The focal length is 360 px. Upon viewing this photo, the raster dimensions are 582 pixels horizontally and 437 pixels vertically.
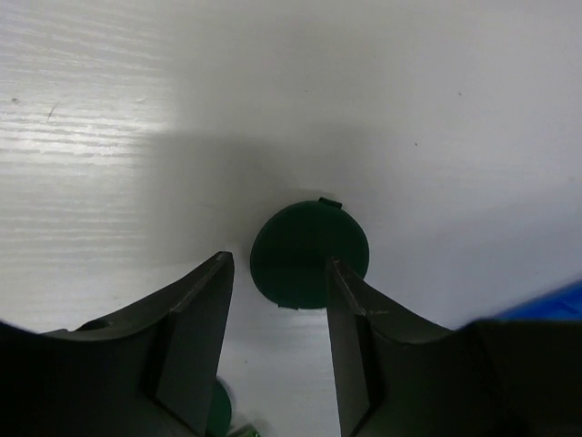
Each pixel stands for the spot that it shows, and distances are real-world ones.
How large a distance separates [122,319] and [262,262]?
0.253 feet

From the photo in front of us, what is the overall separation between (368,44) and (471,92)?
0.053m

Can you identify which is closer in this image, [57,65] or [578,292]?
[57,65]

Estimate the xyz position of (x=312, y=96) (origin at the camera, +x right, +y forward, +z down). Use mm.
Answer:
(8, 141, -50)

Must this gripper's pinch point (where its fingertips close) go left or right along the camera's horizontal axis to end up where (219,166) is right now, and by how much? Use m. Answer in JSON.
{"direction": "left", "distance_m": 0.022}

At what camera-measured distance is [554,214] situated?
0.187 metres

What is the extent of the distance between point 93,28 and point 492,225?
7.55 inches

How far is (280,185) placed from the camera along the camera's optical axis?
0.490ft

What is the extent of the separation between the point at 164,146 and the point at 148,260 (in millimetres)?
47

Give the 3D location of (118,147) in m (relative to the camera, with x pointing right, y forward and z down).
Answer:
(-0.064, 0.131, -0.027)

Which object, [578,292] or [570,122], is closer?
[570,122]

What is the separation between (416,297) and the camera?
183mm

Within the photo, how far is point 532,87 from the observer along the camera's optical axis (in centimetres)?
16.2

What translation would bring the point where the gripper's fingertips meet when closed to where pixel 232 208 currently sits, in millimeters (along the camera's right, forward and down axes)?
(-18, -2, -22)

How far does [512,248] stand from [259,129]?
5.80 inches

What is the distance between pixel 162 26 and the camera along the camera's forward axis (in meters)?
0.123

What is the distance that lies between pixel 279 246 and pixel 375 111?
0.227 ft

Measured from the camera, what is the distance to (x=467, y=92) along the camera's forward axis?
15.5 cm

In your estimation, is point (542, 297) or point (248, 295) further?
point (542, 297)

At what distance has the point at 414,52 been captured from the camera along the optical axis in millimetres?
145

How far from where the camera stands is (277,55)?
0.134 metres

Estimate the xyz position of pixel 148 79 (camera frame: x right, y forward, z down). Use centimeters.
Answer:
(-5.1, 12.7, -5.1)

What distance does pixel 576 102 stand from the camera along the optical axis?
16.9 centimetres

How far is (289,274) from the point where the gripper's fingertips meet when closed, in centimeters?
1.0

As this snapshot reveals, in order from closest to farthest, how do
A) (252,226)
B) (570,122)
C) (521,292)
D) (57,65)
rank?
(57,65) → (252,226) → (570,122) → (521,292)

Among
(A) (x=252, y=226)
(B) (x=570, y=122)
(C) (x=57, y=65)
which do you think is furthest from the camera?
(B) (x=570, y=122)

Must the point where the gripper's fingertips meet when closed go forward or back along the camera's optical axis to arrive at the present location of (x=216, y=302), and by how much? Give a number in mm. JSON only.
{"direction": "back", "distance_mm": 27}
